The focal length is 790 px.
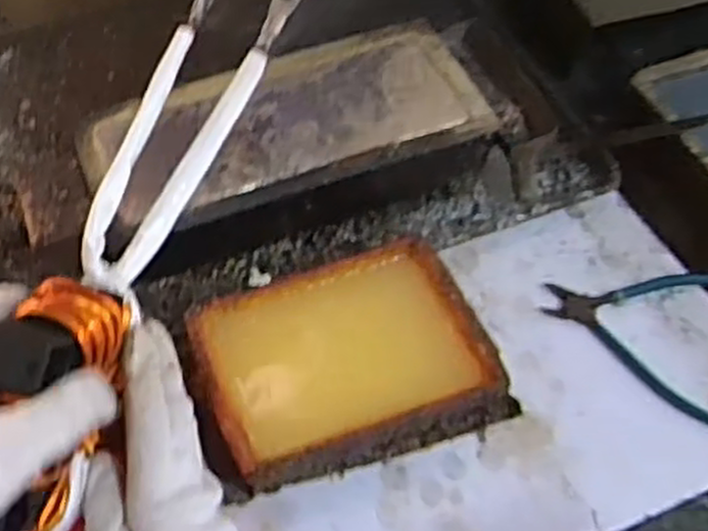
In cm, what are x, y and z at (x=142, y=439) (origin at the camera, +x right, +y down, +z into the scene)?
(-11.0, 9.0, 41.2)

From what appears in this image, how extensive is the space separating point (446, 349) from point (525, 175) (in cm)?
24.5

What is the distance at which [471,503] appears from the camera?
2.059 feet

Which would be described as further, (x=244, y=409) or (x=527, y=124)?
(x=527, y=124)

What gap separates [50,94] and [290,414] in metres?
0.430

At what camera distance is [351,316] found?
2.002 ft

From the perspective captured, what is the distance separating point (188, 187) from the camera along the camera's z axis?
49.8cm

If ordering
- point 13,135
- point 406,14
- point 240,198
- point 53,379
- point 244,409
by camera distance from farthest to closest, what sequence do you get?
point 406,14 → point 13,135 → point 240,198 → point 244,409 → point 53,379

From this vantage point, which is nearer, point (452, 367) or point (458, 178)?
point (452, 367)

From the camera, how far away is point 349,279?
24.72 inches

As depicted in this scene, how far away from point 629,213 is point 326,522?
1.281ft

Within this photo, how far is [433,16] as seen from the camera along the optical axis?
2.688 feet

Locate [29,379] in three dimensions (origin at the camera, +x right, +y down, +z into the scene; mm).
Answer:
(-150, 54, 355)

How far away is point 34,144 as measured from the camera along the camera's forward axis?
732 millimetres

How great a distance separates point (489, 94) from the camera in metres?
0.750

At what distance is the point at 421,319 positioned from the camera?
24.21 inches

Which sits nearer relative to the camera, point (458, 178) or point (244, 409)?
point (244, 409)

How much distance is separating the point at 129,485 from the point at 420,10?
0.588 metres

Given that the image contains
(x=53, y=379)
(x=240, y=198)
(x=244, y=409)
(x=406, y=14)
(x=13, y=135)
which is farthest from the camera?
(x=406, y=14)

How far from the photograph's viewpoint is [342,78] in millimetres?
710

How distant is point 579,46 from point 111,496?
2.061ft

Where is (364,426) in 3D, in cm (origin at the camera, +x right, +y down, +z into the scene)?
(0.2, 10.7, 57.6)

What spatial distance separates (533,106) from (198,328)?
1.168 feet
